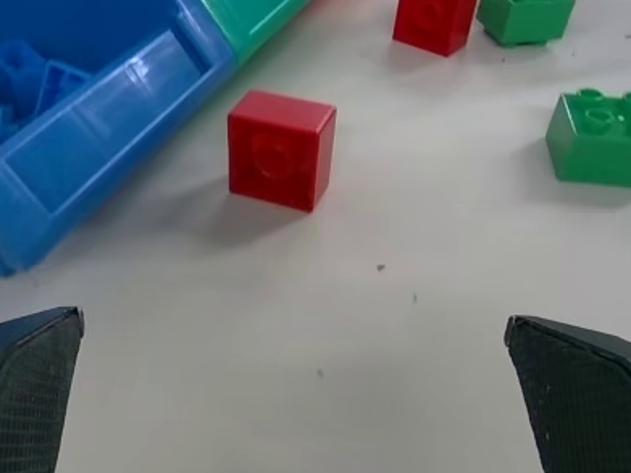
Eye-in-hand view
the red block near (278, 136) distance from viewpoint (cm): 20.4
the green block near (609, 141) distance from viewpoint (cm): 21.8
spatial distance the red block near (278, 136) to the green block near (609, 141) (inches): 4.6
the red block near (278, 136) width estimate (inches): 1.3
